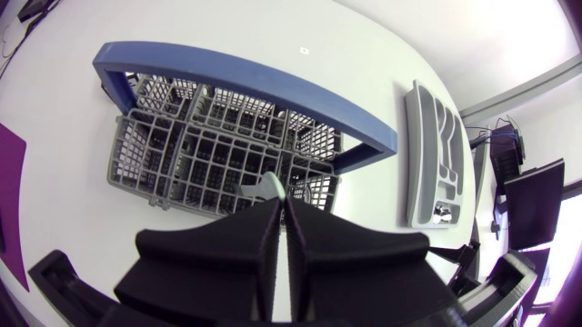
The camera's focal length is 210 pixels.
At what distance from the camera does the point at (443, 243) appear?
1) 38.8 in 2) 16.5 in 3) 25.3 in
2
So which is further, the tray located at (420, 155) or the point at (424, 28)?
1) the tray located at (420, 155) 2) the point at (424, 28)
2
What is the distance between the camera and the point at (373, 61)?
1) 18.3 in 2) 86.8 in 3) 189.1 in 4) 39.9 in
1
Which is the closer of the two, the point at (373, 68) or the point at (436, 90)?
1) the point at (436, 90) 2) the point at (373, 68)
2
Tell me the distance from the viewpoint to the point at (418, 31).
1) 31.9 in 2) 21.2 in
2
